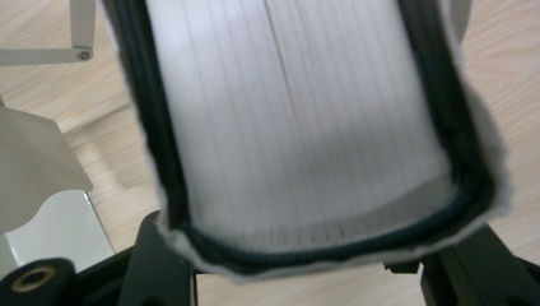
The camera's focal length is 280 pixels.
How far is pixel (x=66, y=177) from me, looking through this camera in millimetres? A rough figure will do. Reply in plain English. 211 millimetres.
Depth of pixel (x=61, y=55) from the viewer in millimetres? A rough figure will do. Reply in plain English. Its depth is about 198 millimetres.
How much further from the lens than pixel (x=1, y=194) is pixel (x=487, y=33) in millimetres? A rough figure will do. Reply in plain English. That's about 87 millimetres.
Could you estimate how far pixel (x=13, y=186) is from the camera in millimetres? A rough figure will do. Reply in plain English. Roughly 165 millimetres.
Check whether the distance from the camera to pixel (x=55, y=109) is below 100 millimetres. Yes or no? No.
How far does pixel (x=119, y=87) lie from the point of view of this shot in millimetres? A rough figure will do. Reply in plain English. Depth: 262 millimetres.
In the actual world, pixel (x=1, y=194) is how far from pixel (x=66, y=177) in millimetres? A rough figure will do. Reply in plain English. Roughly 56 millimetres in a straight line.
